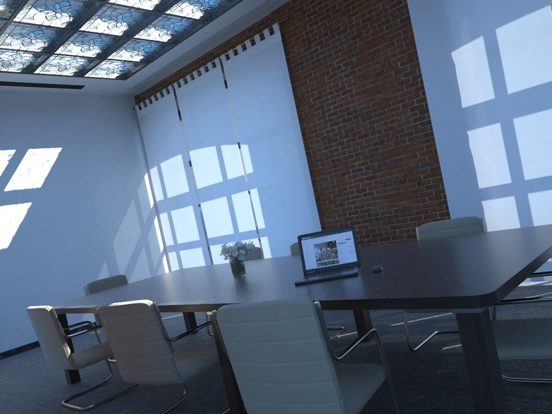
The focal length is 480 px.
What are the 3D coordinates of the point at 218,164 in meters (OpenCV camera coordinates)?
(-0.94, -1.00, 7.78)

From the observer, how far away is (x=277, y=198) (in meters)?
7.03

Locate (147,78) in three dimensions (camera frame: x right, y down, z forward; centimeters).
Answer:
(-223, -256, 828)

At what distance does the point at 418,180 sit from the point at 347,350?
3.95 m

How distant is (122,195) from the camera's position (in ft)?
28.6

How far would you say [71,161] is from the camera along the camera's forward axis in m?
8.13

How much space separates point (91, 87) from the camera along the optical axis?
8.15m

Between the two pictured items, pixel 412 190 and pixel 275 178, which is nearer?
pixel 412 190

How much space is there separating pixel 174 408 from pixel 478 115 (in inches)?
160

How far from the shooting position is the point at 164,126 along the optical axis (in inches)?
338

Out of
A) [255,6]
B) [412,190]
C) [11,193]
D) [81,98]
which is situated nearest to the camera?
[412,190]

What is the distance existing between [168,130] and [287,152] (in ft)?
9.14

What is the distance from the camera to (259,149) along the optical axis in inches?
280

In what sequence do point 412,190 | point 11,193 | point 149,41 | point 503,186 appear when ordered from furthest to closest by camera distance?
point 11,193
point 149,41
point 412,190
point 503,186

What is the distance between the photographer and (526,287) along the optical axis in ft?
15.8

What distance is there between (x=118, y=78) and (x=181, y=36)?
1.76 m

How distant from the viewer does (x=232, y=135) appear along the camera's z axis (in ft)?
24.4

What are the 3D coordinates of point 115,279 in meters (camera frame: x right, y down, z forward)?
(-1.94, 0.65, 5.79)

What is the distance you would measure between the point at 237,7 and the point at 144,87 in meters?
3.12

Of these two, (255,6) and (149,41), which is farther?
(149,41)

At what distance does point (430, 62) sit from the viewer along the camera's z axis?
5.19m

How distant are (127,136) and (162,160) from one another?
877 millimetres

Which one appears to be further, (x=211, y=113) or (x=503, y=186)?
(x=211, y=113)
